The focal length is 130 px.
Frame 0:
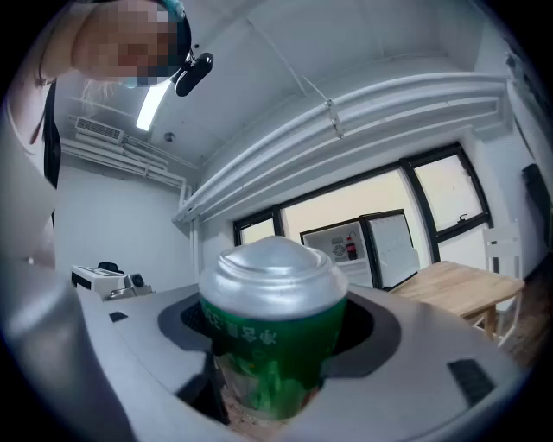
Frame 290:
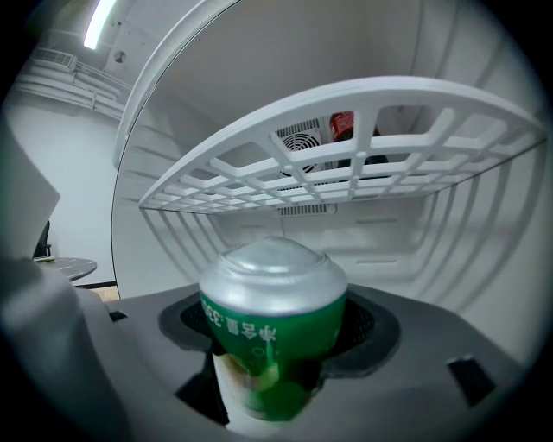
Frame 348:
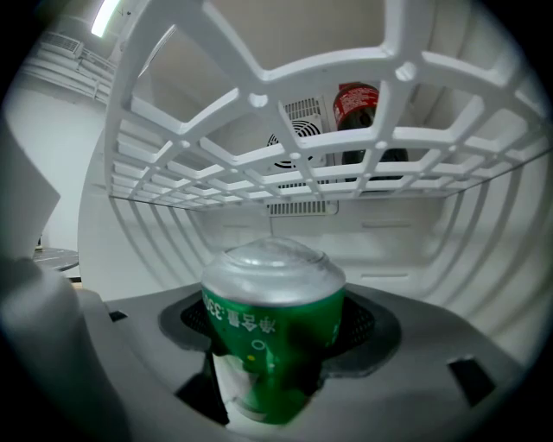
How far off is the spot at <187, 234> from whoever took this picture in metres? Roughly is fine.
Approximately 0.2 m

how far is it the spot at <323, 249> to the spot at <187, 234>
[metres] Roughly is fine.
Approximately 0.2 m

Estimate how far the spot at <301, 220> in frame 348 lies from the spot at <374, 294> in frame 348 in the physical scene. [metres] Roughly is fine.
Approximately 0.1 m

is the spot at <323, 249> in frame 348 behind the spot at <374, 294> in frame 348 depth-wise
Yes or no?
Yes

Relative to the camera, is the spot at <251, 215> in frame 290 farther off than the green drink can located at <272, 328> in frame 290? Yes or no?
Yes

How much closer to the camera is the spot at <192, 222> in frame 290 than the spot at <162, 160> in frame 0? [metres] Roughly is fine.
1.8 m

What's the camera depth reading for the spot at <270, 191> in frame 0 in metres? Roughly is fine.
Approximately 1.6 m

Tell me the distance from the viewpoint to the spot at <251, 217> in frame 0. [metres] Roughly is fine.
Approximately 2.1 m

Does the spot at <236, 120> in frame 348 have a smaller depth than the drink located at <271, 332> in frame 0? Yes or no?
No

